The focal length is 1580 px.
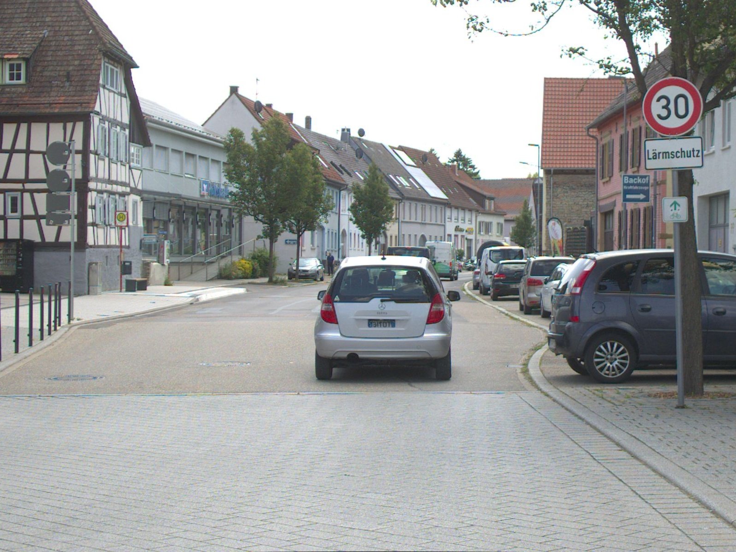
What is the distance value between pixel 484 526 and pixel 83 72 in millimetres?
50169

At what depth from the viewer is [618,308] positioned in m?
19.1

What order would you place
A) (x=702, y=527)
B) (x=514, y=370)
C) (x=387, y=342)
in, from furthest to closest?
(x=514, y=370)
(x=387, y=342)
(x=702, y=527)

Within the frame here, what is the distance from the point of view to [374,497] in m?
10.3

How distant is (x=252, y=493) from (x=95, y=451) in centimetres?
290

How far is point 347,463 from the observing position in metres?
12.0

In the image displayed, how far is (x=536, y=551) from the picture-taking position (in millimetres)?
8391

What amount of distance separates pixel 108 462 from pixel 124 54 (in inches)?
1919

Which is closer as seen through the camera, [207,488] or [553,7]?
[207,488]

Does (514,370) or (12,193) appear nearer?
(514,370)

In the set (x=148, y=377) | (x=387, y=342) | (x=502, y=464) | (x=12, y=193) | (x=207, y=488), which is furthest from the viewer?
(x=12, y=193)

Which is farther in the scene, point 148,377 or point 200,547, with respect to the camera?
point 148,377

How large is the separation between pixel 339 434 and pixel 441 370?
222 inches

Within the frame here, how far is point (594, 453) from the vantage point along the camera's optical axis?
12605mm

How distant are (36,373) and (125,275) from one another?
39335 millimetres

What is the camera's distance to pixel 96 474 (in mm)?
11433

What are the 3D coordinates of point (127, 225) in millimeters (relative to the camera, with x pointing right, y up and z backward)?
(-9204, 1915, -60320)

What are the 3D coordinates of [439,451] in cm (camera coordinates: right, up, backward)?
(58, -141, -1277)

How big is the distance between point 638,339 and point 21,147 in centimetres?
4152

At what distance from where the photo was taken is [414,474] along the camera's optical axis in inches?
447

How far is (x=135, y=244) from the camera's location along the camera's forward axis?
5929 centimetres

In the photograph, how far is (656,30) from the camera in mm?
16987

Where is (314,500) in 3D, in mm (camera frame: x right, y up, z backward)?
(-339, -1426, -10096)
